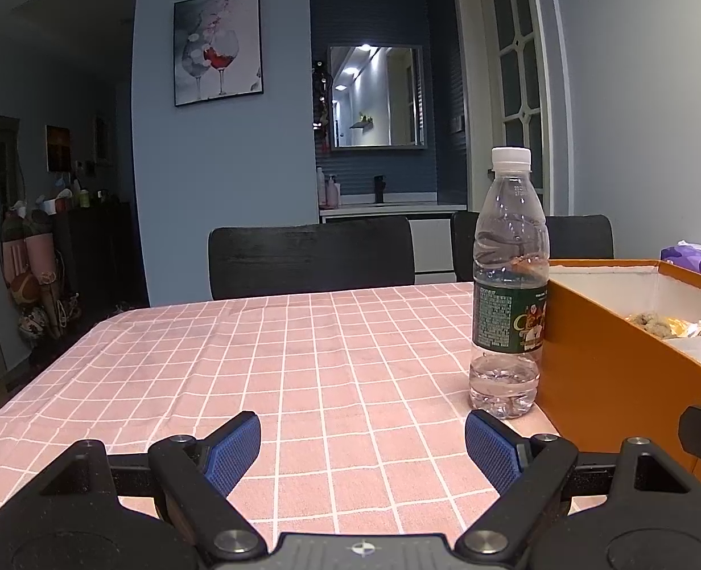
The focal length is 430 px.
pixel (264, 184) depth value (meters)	2.0
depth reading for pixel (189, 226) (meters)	2.0
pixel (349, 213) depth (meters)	2.2
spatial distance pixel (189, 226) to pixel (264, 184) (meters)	0.4
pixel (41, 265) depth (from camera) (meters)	2.3
